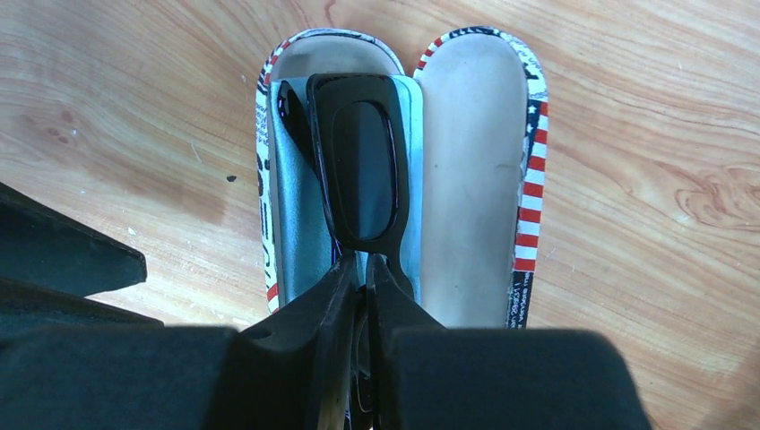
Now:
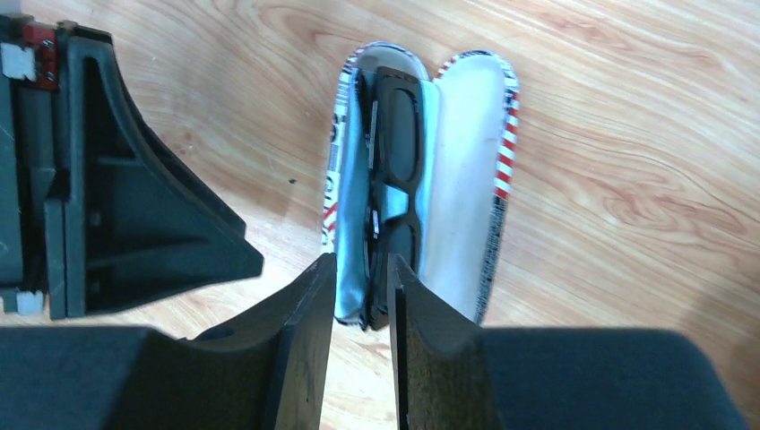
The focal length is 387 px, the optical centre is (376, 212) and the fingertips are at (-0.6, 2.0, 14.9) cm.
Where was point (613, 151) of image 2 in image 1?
[698, 123]
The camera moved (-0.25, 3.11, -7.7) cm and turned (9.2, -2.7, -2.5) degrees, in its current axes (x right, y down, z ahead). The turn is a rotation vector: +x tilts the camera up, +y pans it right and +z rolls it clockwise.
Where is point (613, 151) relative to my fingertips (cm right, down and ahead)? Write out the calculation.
Match in image 1: (698, 123)
Lens distortion: small
With the camera's turn undone = (698, 123) rotated by (-9.2, 2.7, 2.5) degrees = (725, 199)
Disparity in x = 725 - 613 = 112 px
Pixels from centre = 725 - 376 = 349 px
Depth = (focal length · move right - pixels from centre · move ahead) / disparity = (387 · (-0.25) - 349 · (-7.7)) / 112 = (-96.75 - (-2687.3)) / 112 = 2590.55 / 112 = 23.1 cm
Right of the camera ≈ 14.3 cm
Down from the camera ≈ -3.7 cm
From the fingertips = (right, down, depth) - fingertips = (14.3, -3.7, 23.1) - (-0.6, 2.0, 14.9) = (14.9, -5.7, 8.2) cm
Between the fingers? no
